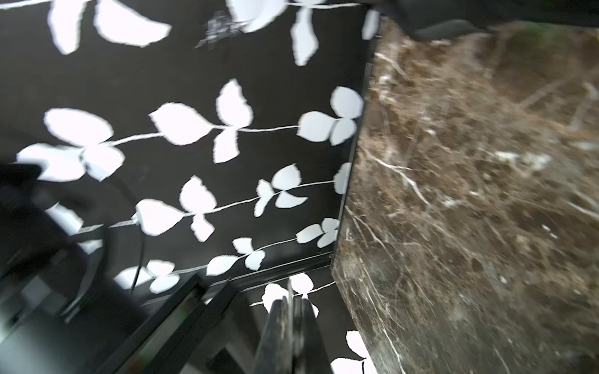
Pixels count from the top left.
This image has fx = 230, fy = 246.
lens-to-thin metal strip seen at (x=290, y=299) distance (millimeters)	93
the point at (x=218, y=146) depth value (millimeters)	502
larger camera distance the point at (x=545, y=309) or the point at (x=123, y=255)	point at (x=123, y=255)
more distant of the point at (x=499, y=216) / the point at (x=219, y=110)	point at (x=219, y=110)
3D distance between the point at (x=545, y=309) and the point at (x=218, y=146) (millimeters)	531
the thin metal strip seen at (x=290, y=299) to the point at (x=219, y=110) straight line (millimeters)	441
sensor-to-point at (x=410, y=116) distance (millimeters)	362
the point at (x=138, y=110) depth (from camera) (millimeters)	411
